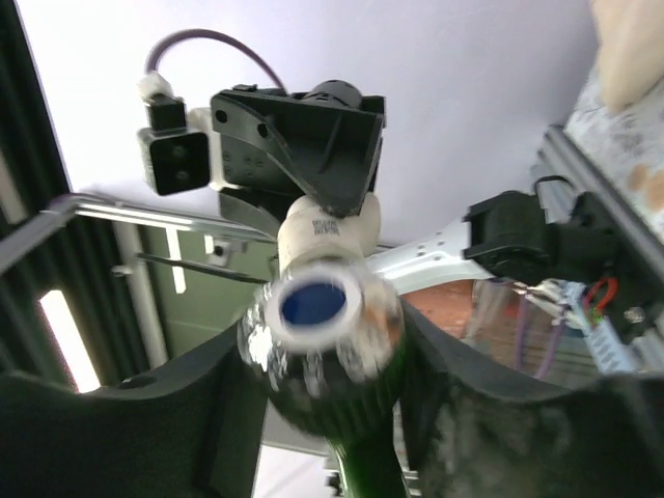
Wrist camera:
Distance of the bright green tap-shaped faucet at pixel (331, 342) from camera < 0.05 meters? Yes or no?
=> no
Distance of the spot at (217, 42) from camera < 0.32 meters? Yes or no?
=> no
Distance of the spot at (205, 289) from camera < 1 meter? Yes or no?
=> no
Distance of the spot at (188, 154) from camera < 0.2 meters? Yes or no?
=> no
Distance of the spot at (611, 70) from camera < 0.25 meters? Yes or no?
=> no
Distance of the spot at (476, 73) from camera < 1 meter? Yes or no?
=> yes
